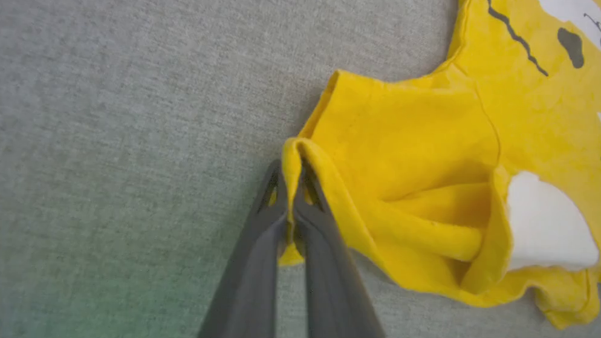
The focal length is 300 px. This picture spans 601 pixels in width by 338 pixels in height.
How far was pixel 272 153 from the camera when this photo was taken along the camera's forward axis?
10.6 centimetres

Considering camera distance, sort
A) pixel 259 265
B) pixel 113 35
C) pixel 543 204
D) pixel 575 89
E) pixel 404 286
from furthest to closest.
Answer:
pixel 575 89
pixel 543 204
pixel 404 286
pixel 113 35
pixel 259 265

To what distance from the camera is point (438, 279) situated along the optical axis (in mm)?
127

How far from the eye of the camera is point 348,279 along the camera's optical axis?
63 millimetres

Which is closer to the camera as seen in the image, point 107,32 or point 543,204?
point 107,32

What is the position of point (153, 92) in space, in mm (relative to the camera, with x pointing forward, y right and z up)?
(91, -48, 25)

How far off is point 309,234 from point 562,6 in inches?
10.96

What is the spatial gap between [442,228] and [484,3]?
0.430ft

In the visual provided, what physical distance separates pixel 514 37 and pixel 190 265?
0.692 feet

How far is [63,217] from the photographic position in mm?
80

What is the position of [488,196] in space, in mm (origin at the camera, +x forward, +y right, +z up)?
(129, 79, -11)

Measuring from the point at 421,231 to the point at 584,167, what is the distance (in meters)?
0.149

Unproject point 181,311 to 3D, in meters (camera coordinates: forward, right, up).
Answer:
(0.092, -0.037, -0.045)

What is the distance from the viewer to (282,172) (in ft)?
0.301

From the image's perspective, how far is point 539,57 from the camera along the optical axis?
0.184 metres

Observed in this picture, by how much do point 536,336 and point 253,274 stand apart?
0.177 m

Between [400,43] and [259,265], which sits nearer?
[259,265]

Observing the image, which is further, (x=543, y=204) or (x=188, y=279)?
(x=543, y=204)

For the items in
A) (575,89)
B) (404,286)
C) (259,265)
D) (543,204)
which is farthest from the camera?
(575,89)

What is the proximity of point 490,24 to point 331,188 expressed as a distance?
0.144 meters

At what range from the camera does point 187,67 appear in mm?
96

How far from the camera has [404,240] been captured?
0.114 meters

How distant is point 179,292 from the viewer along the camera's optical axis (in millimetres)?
92
